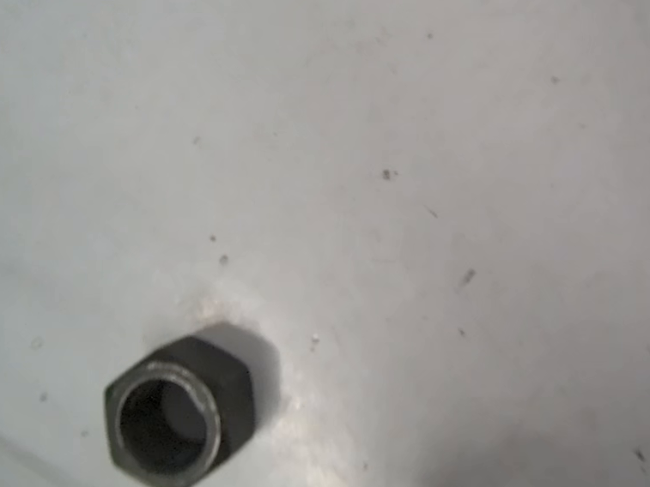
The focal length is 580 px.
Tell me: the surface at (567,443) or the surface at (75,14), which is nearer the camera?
The surface at (567,443)
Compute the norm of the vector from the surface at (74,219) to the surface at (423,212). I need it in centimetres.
About 6.9 cm
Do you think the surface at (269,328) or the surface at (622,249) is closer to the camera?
The surface at (622,249)
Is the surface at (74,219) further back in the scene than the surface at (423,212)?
Yes
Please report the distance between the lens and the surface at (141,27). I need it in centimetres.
About 12.1 cm
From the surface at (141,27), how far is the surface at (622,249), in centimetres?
About 9.9 cm
